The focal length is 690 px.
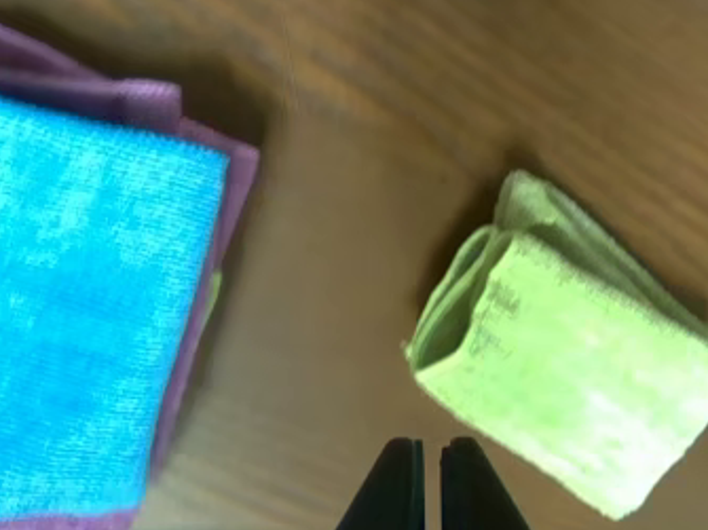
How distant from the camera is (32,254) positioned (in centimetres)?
21.6

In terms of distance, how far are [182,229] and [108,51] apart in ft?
0.367

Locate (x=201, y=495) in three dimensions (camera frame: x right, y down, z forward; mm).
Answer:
(-65, 100, 313)

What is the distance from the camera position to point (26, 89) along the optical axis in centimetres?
23.1

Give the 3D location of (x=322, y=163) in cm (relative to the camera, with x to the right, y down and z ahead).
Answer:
(-1.4, -4.6, 31.0)

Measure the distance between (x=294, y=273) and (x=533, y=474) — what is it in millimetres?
159

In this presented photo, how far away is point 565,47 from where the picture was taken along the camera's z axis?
0.330 metres

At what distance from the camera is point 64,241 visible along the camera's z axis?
0.216 meters

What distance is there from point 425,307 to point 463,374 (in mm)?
59

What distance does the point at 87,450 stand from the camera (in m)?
0.227

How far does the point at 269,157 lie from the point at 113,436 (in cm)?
13.3

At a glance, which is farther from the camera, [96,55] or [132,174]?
[96,55]

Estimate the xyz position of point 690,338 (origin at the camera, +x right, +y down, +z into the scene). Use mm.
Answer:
(149, 33, 293)

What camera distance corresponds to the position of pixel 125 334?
0.223 metres

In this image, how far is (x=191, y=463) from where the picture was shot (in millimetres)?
310

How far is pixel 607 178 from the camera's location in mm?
341

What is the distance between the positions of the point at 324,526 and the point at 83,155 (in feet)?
0.667

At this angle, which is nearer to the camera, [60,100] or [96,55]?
[60,100]

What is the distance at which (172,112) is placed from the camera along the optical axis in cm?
24.3

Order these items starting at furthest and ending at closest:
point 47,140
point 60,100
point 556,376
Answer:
point 556,376, point 60,100, point 47,140

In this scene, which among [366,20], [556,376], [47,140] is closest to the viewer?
[47,140]

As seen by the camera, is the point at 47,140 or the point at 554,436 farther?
the point at 554,436

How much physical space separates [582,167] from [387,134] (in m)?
0.103
